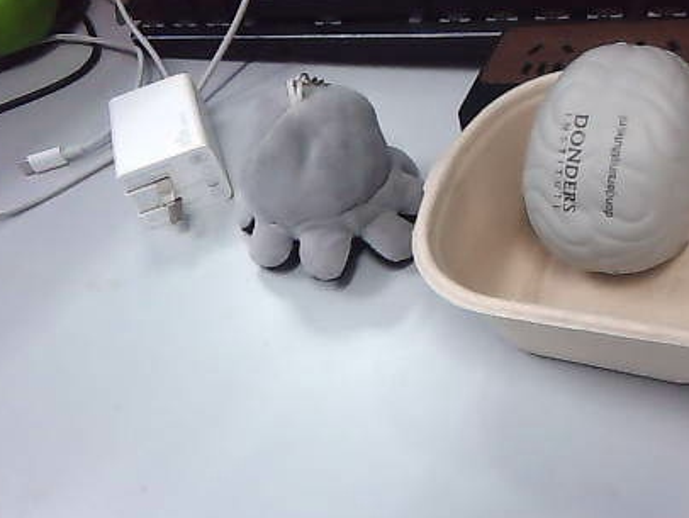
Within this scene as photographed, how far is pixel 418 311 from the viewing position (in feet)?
0.952

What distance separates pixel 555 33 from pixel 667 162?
124mm

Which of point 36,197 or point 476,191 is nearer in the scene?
point 476,191

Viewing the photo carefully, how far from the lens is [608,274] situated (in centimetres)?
27.0

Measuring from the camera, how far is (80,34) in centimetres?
51.4

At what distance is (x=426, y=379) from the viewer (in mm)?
268

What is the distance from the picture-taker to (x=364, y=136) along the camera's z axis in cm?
27.9

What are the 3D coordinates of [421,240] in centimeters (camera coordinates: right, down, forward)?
(2.5, -0.6, 24.7)

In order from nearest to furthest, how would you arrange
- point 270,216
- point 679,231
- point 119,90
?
point 679,231 → point 270,216 → point 119,90

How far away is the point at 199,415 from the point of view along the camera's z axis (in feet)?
0.929

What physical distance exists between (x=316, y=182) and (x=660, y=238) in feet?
0.394

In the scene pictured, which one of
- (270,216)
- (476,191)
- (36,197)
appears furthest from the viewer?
(36,197)

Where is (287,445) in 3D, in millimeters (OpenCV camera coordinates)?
(-20, 64, 263)

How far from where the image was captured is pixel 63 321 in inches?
13.28

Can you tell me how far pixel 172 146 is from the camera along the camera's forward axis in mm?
351

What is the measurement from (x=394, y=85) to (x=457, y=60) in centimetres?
3.4

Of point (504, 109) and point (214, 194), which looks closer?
point (504, 109)

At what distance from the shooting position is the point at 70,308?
342 millimetres

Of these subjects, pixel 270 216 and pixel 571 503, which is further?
pixel 270 216

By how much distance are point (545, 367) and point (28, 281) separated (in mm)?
239

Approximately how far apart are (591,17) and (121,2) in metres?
0.304

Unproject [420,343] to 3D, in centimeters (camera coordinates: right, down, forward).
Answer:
(2.8, 3.1, 27.9)
